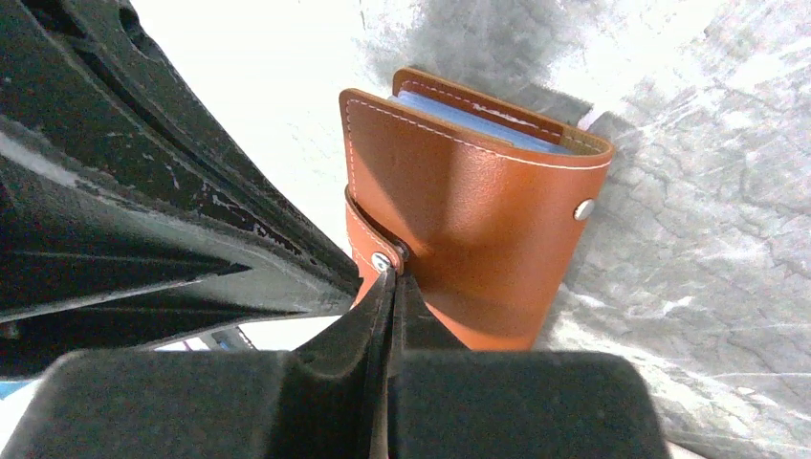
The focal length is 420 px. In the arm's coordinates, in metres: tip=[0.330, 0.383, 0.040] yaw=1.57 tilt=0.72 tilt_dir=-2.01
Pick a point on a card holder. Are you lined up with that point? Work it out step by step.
Card holder: pixel (469, 205)
Where the gripper would land if lowered straight down: (437, 247)
Gap right in the image ≈ 0.026 m
Gap up in the image ≈ 0.040 m
Image right, in the arm's axes = (cos(yaw), sin(yaw)) = (cos(1.57), sin(1.57)) = (0.001, 1.000)
Image up, in the arm's axes = (-sin(yaw), cos(yaw)) = (-1.000, 0.001)
Move = gap right * image right + gap up * image up = 0.026 * (0.001, 1.000) + 0.040 * (-1.000, 0.001) = (-0.040, 0.026) m
Target = tip + move = (0.330, 0.383) + (-0.040, 0.026) = (0.290, 0.409) m
Distance to move = sqrt((-0.040)^2 + 0.026^2) = 0.048 m
Lined up (within 0.02 m)? 0.048 >= 0.02, so no
